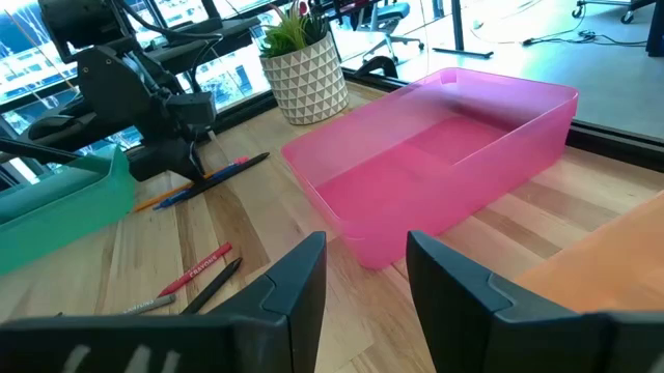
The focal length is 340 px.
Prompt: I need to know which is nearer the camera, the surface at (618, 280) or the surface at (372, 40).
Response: The nearer one is the surface at (618, 280).

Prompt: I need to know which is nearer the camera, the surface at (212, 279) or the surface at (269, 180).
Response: The nearer one is the surface at (212, 279).

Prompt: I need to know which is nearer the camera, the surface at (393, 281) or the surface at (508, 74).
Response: The nearer one is the surface at (393, 281).

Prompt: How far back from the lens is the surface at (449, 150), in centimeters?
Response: It's about 41.4 cm away.

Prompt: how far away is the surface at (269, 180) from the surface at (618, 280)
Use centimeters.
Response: That's roughly 39.7 cm.

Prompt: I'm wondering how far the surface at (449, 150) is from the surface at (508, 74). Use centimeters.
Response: Close to 275.4 cm.

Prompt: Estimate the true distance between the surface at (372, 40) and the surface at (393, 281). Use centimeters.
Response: Just about 416.6 cm.

